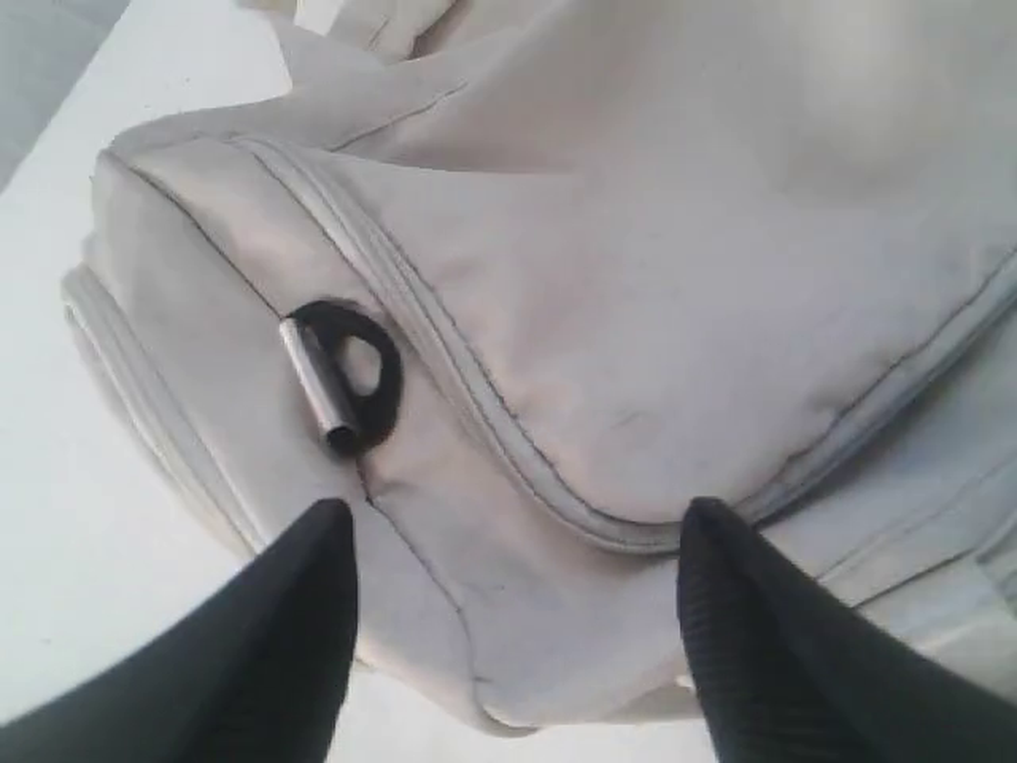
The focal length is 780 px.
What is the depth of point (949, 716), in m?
0.065
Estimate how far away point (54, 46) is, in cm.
59.2
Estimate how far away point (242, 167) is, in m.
0.203
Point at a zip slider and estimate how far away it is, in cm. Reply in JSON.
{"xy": [355, 422], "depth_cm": 17.7}
